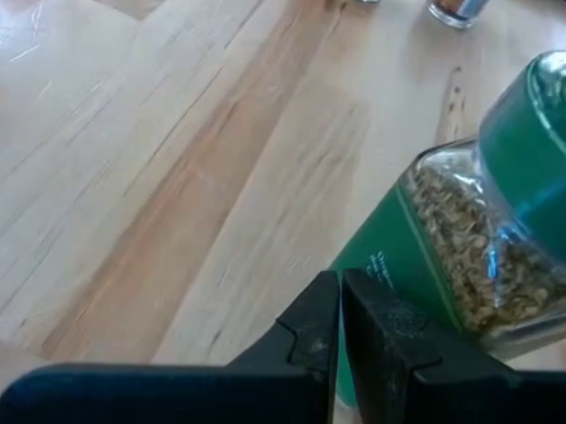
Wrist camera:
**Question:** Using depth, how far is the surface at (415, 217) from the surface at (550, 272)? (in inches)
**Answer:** Around 1.1 inches

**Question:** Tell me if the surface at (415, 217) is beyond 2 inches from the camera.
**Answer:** Yes

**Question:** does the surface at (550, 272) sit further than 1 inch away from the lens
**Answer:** Yes

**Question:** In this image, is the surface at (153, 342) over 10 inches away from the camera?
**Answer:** No

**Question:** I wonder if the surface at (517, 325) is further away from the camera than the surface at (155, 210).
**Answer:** No

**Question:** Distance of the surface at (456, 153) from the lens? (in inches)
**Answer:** Around 3.3 inches

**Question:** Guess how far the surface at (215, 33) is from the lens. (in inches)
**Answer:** Around 8.9 inches

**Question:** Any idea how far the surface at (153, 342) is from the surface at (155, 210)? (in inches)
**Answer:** Around 1.9 inches

